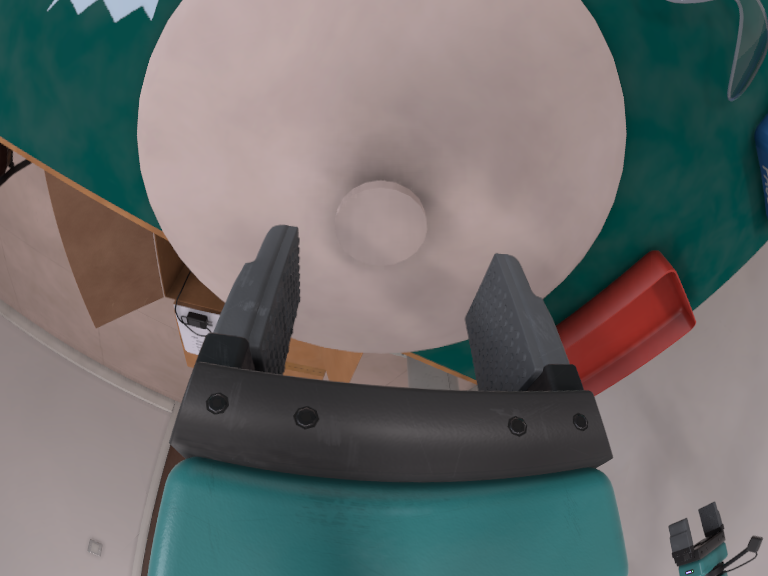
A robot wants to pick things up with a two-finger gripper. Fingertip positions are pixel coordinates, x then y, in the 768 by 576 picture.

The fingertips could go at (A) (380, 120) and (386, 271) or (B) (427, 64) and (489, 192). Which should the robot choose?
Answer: A

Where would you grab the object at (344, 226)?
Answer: [[318, 205], [445, 205]]

